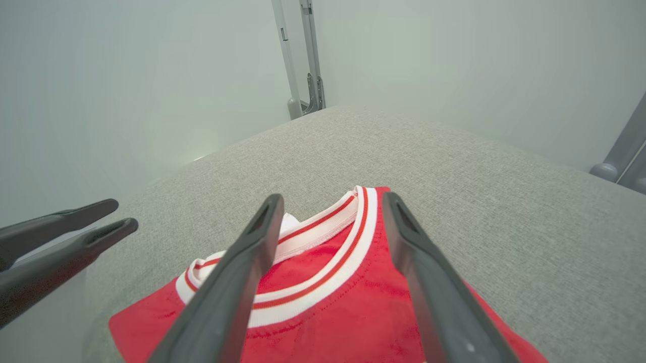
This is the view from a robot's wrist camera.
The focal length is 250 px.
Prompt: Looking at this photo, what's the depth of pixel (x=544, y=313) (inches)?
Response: Close to 5.7in.

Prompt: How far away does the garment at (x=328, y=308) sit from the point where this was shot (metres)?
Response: Estimated at 0.144m.

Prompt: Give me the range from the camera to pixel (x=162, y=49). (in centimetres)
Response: Pixel (x=162, y=49) sits about 59.2cm away.

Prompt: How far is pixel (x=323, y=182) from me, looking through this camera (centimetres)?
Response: Close to 28.2cm.

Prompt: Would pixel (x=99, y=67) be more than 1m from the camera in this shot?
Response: No.

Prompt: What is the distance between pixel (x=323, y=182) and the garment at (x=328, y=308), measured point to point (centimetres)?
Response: Looks like 15.6cm.

